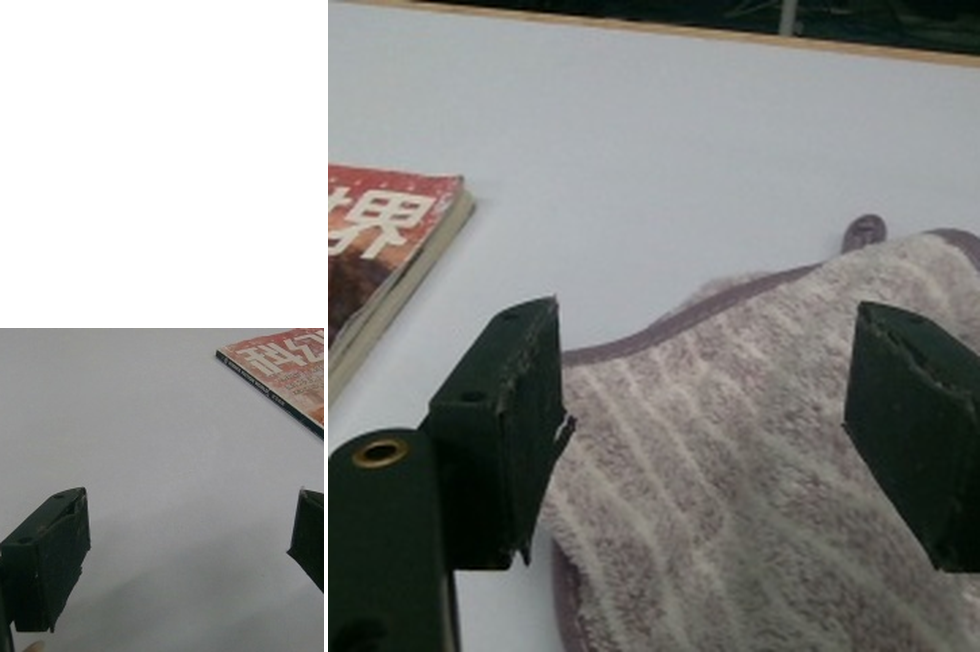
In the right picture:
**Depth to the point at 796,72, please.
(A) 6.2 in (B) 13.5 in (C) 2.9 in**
(B) 13.5 in

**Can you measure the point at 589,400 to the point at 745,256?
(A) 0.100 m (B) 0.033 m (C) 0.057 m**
(A) 0.100 m

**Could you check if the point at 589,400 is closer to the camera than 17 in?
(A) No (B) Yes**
(B) Yes

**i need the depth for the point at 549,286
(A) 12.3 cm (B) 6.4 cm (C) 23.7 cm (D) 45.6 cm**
(C) 23.7 cm

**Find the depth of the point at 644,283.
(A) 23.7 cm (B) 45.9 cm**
(A) 23.7 cm

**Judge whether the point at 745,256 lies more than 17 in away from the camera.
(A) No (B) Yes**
(A) No

